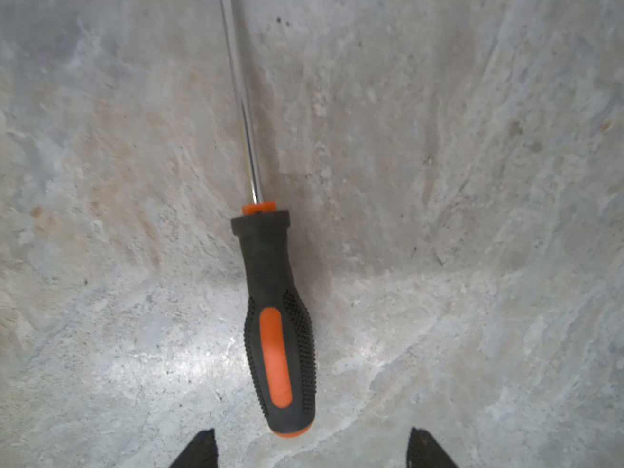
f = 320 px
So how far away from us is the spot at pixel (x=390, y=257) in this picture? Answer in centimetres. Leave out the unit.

14.9

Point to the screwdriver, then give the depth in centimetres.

(x=276, y=314), 12.6 cm

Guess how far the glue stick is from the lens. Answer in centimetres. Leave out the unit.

Can't see any glue stick

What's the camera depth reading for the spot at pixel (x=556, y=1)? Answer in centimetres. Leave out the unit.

13.4

